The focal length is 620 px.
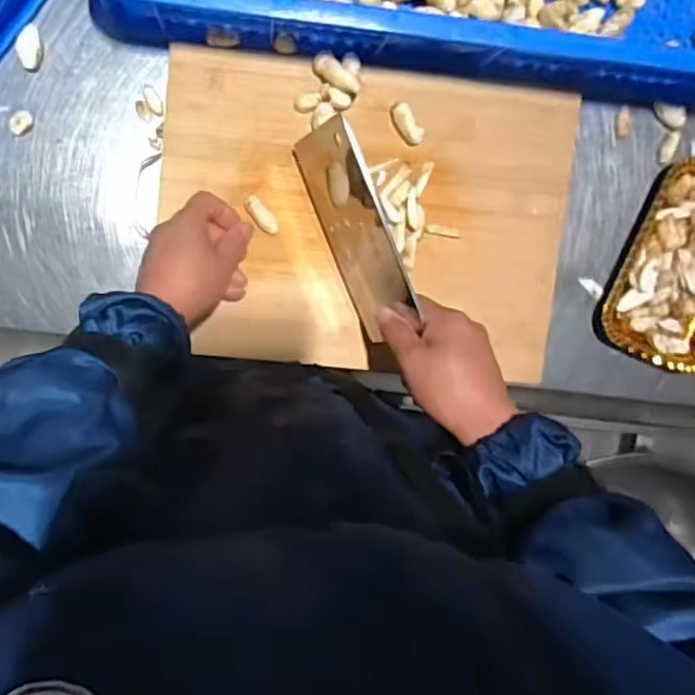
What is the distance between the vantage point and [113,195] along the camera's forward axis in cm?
55.2

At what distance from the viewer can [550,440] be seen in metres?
0.432

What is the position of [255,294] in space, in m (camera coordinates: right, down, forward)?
(-0.088, -0.051, 0.566)

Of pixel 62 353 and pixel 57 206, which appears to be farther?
pixel 57 206

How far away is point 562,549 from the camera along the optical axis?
1.293 feet

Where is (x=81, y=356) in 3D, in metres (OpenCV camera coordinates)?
(-0.170, 0.005, 0.378)

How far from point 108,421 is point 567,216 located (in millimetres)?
469

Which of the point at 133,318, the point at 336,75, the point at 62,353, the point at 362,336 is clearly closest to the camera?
the point at 62,353

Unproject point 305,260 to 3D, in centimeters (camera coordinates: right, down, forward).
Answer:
(-4.2, -8.2, 56.9)

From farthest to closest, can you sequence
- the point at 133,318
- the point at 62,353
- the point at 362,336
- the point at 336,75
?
the point at 362,336
the point at 336,75
the point at 133,318
the point at 62,353

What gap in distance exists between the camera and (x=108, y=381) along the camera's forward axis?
0.391m

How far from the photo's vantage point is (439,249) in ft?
1.952

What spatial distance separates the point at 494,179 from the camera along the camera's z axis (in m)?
0.593

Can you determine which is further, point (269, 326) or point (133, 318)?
point (269, 326)

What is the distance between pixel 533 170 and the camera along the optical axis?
1.938 ft

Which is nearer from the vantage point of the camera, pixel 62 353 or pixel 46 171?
pixel 62 353

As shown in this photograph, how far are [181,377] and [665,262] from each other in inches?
18.37

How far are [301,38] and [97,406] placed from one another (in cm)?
37.1

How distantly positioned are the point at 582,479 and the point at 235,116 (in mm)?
405

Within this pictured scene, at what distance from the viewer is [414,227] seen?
574 millimetres

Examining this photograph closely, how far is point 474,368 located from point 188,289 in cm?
21.8

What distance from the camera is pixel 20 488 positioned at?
310 millimetres

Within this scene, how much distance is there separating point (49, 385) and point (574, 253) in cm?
49.4
